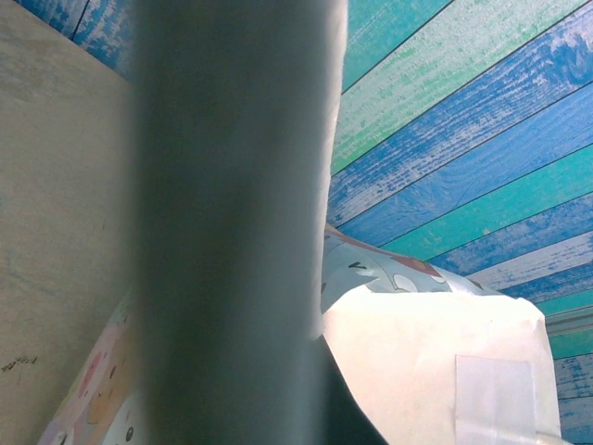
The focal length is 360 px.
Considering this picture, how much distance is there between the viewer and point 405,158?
53.3 cm

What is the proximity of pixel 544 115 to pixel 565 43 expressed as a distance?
91 mm

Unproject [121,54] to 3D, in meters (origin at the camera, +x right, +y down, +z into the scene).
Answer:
(-0.220, -0.211, 0.447)

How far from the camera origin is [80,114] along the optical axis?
39.0cm

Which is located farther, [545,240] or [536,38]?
[545,240]

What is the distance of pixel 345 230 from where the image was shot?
66.4 centimetres

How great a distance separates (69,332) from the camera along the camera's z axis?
301 mm

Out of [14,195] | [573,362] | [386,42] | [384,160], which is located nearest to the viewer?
[14,195]

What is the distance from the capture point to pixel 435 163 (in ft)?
1.755

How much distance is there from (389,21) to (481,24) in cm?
9.9

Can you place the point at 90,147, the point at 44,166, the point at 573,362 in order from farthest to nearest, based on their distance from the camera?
the point at 573,362 → the point at 90,147 → the point at 44,166

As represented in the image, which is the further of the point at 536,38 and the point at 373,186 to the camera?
the point at 373,186

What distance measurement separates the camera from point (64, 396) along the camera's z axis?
28.0 centimetres

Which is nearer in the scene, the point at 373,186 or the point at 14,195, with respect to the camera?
the point at 14,195

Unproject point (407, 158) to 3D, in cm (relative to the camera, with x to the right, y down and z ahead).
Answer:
(16.1, -9.6, 53.2)

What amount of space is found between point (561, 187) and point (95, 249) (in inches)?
24.88

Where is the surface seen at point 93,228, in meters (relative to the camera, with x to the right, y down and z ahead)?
(-0.200, 0.005, 0.350)

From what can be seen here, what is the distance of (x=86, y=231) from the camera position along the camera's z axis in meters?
0.344

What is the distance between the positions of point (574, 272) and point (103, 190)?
818 millimetres

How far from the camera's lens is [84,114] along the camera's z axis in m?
0.393

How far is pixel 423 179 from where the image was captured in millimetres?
560

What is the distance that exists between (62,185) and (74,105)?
0.341ft

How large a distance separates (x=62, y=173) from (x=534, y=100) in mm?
545
